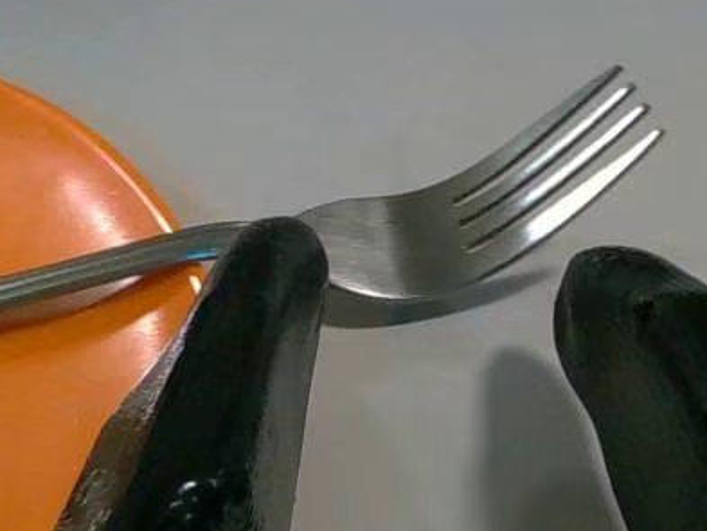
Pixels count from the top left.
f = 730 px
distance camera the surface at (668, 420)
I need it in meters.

0.069

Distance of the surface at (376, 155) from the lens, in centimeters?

16.0

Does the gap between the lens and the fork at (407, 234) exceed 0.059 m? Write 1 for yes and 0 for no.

1

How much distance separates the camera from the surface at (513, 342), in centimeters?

12.7

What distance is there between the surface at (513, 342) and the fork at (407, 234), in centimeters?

3.0

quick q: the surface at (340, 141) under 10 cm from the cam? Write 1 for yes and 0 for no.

0

